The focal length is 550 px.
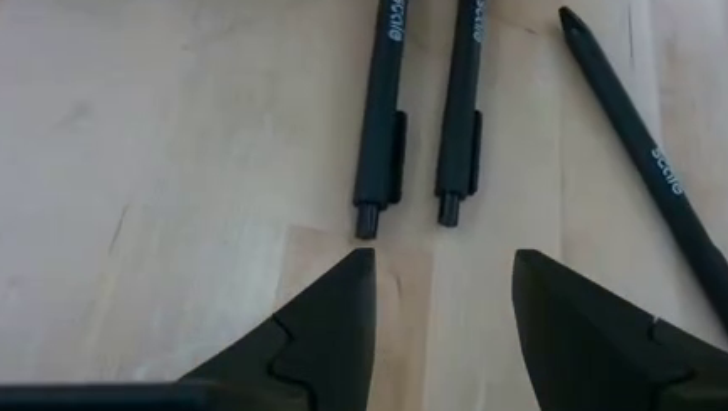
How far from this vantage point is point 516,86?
19.0 cm

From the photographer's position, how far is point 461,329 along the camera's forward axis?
157mm

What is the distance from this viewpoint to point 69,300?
13.3 cm

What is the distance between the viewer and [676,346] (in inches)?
2.58

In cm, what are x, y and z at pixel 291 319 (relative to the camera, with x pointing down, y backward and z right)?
(1.5, -7.6, -1.0)

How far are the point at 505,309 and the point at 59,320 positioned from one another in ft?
0.384

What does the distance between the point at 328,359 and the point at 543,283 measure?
40 millimetres

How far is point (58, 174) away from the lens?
140 mm

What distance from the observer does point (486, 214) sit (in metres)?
0.171

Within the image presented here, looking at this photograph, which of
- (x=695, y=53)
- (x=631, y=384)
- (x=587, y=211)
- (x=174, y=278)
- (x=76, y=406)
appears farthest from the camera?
(x=695, y=53)

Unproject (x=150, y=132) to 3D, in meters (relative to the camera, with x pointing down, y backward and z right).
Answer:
(-0.020, -0.150, -0.057)

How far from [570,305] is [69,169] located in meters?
0.124

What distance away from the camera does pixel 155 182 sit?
0.146 metres

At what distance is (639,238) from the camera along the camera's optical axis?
0.185 meters

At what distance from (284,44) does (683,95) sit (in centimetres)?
16.2

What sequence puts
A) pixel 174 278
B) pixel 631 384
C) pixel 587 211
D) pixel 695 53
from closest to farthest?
pixel 631 384 → pixel 174 278 → pixel 587 211 → pixel 695 53

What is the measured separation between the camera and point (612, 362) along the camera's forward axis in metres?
0.067

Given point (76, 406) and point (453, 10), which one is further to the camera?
point (453, 10)

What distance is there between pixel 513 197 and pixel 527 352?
3.39 inches

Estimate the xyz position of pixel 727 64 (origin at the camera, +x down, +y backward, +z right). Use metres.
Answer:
(-0.062, -0.227, 0.161)

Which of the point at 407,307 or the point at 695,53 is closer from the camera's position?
the point at 407,307

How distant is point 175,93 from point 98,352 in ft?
0.230

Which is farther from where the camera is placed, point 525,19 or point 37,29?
point 525,19
